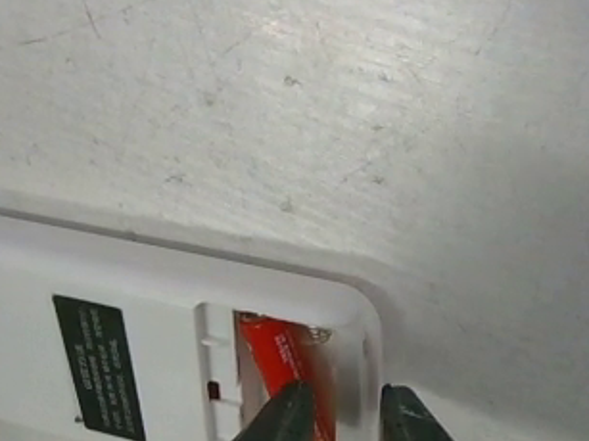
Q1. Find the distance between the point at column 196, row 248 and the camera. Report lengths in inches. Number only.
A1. 6.5

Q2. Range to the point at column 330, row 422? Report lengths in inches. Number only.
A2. 6.2

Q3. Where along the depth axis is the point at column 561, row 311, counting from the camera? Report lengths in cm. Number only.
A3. 13.7

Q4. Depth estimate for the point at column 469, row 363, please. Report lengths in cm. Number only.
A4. 14.9

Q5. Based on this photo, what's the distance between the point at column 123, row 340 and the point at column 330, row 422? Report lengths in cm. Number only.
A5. 4.7

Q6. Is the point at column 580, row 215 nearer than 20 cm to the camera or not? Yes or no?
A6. Yes.

